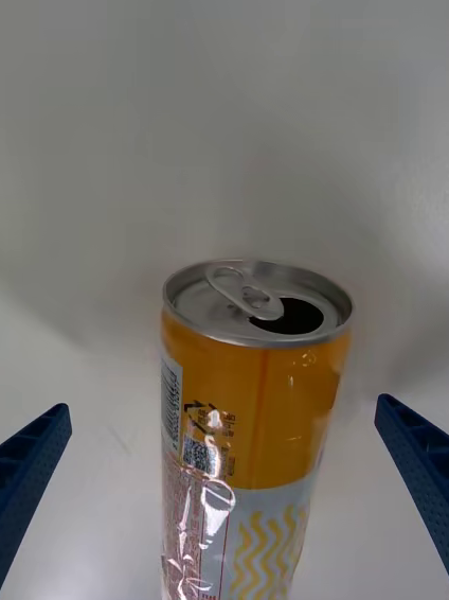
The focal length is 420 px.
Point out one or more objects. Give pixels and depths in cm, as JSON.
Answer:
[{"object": "can", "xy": [246, 450], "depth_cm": 10.6}]

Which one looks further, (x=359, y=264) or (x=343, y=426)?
(x=343, y=426)

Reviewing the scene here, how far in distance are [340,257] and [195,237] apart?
1.91 inches

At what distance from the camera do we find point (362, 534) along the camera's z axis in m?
0.179

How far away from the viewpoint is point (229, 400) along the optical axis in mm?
101

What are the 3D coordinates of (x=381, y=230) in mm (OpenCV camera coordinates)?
(48, -21, 127)

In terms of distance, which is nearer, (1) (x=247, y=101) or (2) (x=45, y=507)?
(1) (x=247, y=101)

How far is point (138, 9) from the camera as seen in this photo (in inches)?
4.65

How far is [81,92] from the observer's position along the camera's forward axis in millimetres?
132

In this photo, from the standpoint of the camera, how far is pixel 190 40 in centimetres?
11.8

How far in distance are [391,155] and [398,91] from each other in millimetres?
17

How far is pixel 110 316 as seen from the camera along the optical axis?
0.164 m

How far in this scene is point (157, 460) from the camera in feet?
0.625

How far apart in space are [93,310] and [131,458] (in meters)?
0.076

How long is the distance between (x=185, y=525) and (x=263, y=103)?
0.419 feet

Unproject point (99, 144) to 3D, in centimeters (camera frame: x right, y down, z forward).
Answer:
(-4.2, -5.2, 13.8)

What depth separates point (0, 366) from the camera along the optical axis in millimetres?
191
